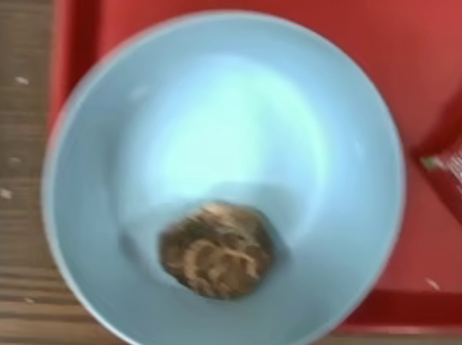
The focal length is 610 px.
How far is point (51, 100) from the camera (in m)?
0.231
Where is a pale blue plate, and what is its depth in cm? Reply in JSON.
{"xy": [228, 111], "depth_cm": 23.9}
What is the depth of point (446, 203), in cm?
26.4
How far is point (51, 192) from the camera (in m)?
0.186
